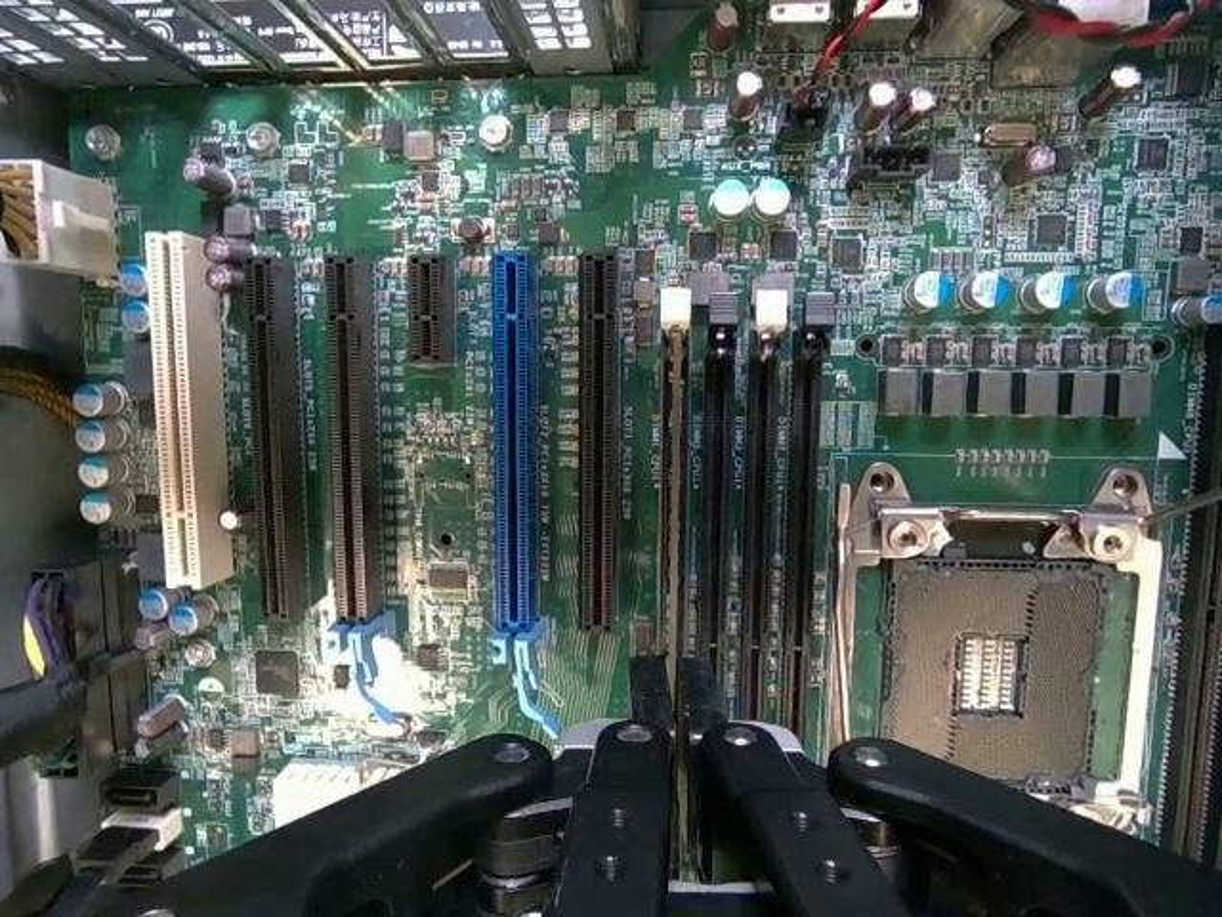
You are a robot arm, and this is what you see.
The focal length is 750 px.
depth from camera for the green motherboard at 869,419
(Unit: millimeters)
178 mm
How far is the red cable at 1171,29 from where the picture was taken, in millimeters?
155 mm
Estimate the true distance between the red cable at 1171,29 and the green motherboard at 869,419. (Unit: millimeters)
100 mm
